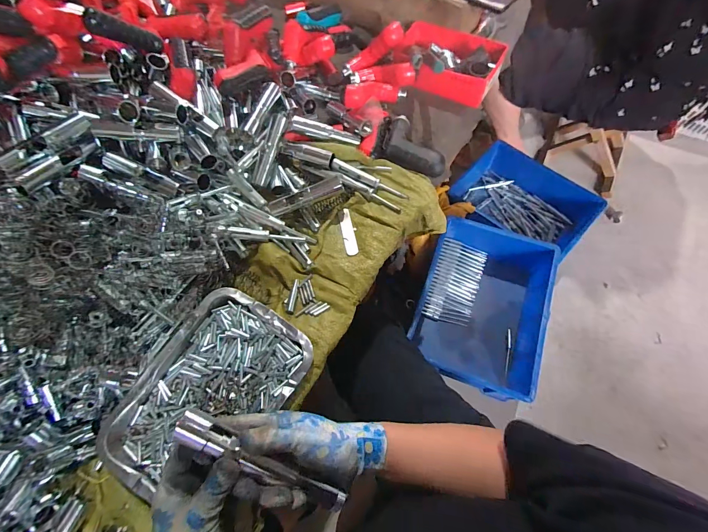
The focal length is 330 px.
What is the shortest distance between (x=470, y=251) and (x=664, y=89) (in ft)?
1.957

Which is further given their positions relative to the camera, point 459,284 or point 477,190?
point 477,190

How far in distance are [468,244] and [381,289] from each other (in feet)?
0.921

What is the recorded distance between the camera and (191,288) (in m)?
0.478

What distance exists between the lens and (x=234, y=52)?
56.2 cm

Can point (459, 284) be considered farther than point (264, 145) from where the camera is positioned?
Yes

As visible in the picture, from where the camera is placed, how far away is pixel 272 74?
0.589 m

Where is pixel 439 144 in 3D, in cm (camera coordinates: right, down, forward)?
(15.5, -22.0, 59.4)

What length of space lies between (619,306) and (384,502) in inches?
36.63

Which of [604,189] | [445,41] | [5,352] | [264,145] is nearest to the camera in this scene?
[5,352]

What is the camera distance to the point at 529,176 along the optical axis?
1.149 meters

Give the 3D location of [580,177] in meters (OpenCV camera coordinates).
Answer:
(0.842, -0.326, 1.215)

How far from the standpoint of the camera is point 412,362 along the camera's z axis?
62.1 cm

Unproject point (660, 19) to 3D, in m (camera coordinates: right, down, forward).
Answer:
(0.659, -0.529, 0.705)

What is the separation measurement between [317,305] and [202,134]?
0.341 metres

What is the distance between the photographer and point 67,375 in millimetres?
401

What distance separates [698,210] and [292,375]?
4.952 feet

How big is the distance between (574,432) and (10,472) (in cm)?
114.3

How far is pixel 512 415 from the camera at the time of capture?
0.899 meters

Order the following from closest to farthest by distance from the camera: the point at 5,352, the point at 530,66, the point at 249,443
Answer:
the point at 249,443 → the point at 5,352 → the point at 530,66

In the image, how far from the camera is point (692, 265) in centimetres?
106.9

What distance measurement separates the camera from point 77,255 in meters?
0.421

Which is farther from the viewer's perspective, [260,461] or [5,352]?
[5,352]
